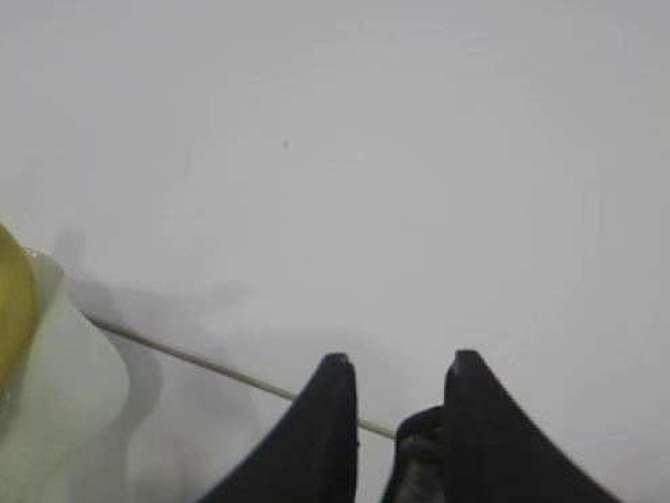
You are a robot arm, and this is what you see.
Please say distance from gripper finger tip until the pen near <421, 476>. 1.2 in
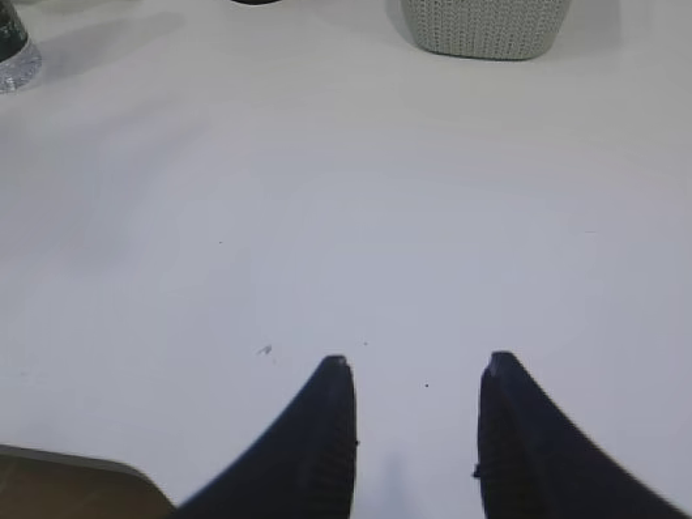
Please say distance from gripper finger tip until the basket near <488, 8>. 16.9 in
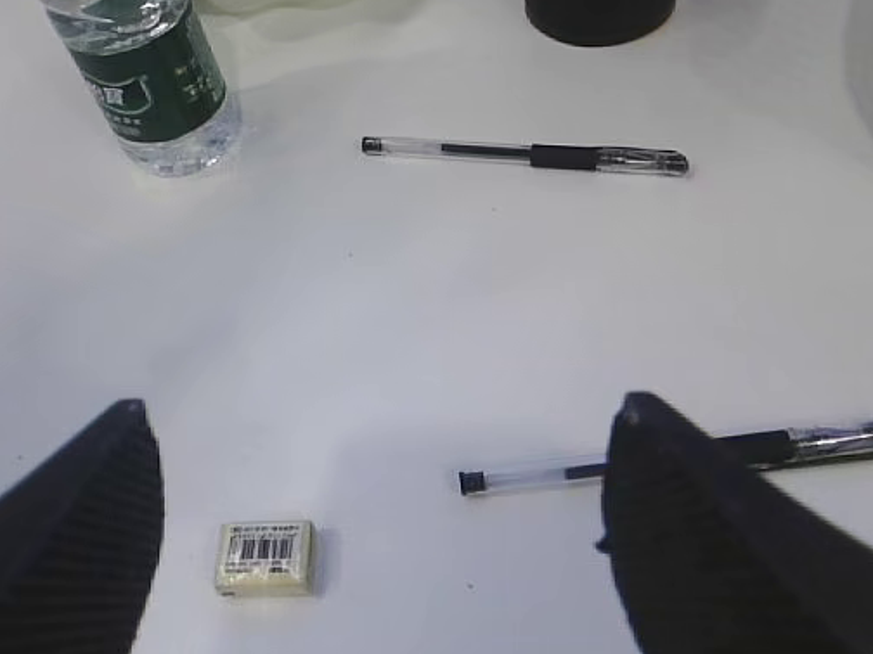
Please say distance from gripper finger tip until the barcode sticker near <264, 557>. 7.4 in
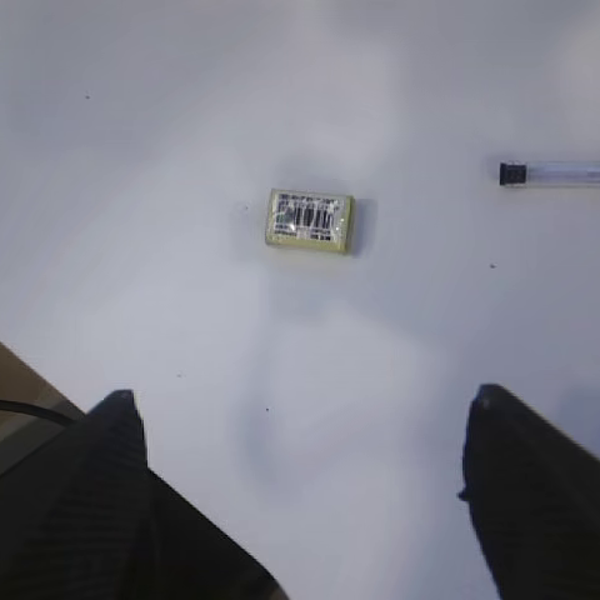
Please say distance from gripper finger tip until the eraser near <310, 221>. 4.6 in
